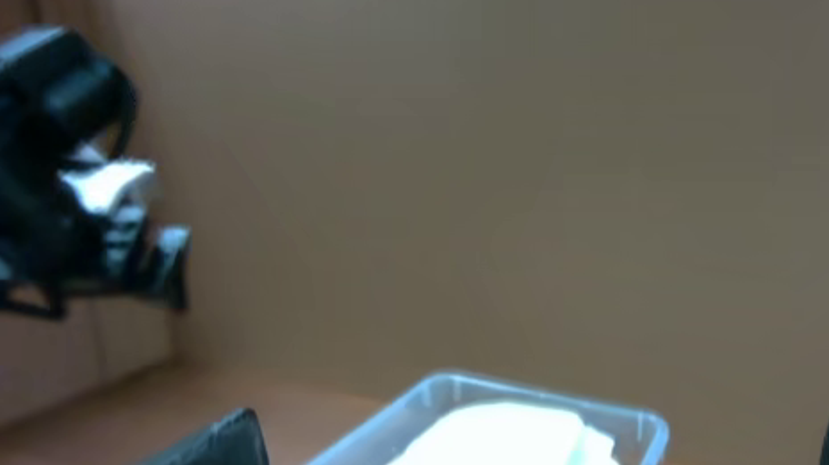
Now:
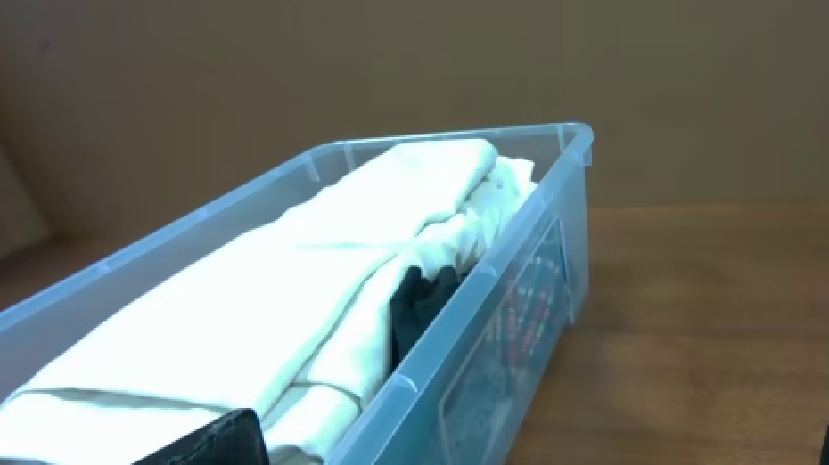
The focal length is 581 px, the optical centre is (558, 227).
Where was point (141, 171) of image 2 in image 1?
[266, 326]
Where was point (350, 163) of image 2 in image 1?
[457, 396]
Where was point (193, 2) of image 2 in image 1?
[355, 217]
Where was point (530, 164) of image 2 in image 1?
[611, 442]
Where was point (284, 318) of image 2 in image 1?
out of view
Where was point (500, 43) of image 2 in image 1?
[596, 307]
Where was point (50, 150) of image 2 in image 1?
[199, 291]
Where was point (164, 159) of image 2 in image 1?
[289, 322]
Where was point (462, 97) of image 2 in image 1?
[555, 338]
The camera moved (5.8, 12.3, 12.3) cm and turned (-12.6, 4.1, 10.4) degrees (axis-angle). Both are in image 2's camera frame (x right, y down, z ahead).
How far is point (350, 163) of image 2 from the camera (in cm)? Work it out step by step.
Match in image 1: (457, 396)
Lens distortion: small
With the camera's turn undone = (457, 396) rotated by (12.6, -4.1, -10.4) degrees = (439, 284)
Parallax in y = 284 - 163 = 121 px
Pixels from centre = 284 - 227 = 57 px
Depth = (focal length * move down - pixels from centre * move ahead) / parallax = (581 * 12.3 - 57 * 12.3) / 121 = (7146.3 - 701.1) / 121 = 6445.2 / 121 = 53.3 cm
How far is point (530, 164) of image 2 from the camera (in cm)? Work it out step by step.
Match in image 1: (611, 442)
Lens distortion: small
With the camera's turn undone = (611, 442) rotated by (12.6, -4.1, -10.4) degrees = (592, 297)
Parallax in y = 297 - 164 = 133 px
Pixels from centre = 297 - 227 = 70 px
Depth = (focal length * move down - pixels from centre * move ahead) / parallax = (581 * 12.3 - 70 * 12.3) / 133 = (7146.3 - 861) / 133 = 6285.3 / 133 = 47.3 cm
